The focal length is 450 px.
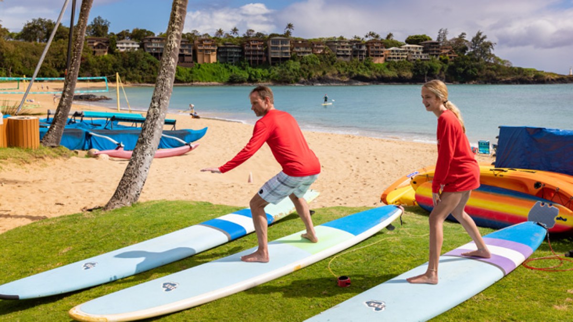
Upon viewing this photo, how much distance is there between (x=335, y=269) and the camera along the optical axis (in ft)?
16.3

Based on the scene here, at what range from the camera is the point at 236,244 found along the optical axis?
19.8 ft

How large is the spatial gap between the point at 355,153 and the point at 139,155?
11913 mm

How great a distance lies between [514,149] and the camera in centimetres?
823

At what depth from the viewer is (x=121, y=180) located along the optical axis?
26.1ft

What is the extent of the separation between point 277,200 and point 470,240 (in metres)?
2.76

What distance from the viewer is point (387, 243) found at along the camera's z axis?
568 cm

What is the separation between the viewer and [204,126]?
27812 millimetres

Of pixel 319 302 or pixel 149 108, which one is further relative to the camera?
pixel 149 108

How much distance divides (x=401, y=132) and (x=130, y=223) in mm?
25866

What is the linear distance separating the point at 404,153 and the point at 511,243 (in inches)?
564

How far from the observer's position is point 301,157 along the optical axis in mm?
4609

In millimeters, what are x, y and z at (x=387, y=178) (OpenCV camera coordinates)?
(3023, 515, 13609)

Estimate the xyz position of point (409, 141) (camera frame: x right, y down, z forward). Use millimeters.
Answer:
(6909, -1100, 25547)

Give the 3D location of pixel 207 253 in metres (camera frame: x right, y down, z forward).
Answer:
(-0.99, 1.17, 5.75)

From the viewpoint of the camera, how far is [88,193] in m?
9.55

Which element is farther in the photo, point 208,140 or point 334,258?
point 208,140

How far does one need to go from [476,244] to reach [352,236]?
59.6 inches

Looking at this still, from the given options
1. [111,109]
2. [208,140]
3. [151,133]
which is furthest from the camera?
[111,109]

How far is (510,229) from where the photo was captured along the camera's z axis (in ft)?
18.6

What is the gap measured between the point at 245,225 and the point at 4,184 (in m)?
6.13

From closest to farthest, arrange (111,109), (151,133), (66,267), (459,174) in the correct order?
(459,174), (66,267), (151,133), (111,109)

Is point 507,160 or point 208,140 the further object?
point 208,140
